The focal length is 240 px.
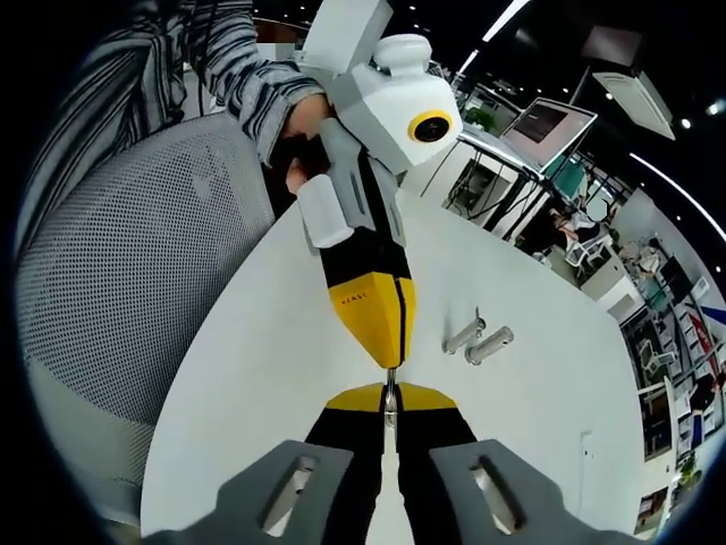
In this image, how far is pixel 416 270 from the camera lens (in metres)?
0.332

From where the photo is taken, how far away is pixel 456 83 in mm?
3105

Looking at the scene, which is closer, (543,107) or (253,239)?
(253,239)

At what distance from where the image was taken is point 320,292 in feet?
0.842

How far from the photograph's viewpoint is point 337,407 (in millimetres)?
84

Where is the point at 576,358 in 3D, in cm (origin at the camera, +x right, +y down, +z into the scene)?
(41.5, 16.6, 35.0)

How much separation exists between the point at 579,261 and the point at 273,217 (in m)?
2.760

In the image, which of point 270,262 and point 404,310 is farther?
point 270,262

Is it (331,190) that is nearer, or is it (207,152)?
(331,190)

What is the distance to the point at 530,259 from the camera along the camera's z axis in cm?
51.6

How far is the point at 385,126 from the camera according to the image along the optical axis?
0.115 m

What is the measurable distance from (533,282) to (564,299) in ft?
0.455

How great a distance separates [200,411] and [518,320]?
44.1 centimetres

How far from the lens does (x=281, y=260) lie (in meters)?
0.264

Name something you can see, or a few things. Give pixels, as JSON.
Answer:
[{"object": "mesh chair", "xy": [114, 328]}]

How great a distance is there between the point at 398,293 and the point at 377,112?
99mm

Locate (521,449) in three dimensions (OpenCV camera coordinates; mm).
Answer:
(178, 212, 201)

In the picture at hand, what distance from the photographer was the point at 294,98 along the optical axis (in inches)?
4.49
